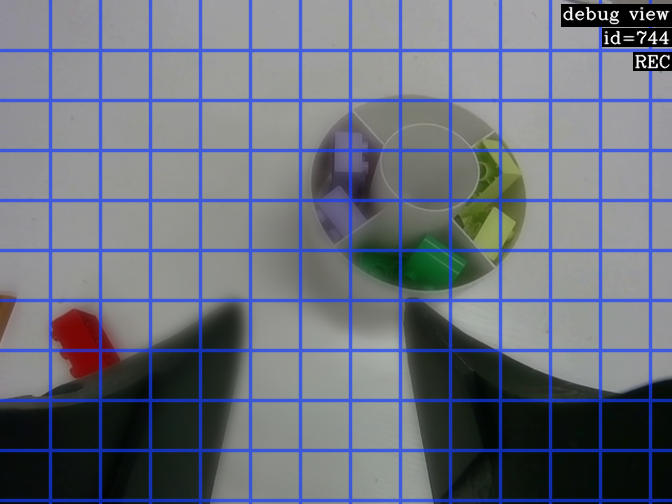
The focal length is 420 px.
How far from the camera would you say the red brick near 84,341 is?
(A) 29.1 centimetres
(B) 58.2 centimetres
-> A
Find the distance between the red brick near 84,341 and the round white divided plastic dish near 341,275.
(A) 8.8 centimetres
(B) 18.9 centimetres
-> B
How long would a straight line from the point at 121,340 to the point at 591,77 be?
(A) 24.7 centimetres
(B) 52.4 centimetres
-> B
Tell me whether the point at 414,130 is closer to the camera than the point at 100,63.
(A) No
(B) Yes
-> B
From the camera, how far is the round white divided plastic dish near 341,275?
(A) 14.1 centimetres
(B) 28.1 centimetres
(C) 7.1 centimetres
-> B
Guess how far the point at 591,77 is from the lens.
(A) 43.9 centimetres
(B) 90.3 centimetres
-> A
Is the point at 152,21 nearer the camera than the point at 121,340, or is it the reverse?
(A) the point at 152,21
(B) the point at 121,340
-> B
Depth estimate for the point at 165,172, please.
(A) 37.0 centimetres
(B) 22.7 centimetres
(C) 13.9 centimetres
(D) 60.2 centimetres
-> A
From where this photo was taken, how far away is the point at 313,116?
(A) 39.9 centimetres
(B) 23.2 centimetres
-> A
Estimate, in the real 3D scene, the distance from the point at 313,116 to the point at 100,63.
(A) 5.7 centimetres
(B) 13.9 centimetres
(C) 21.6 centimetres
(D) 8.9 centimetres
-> C
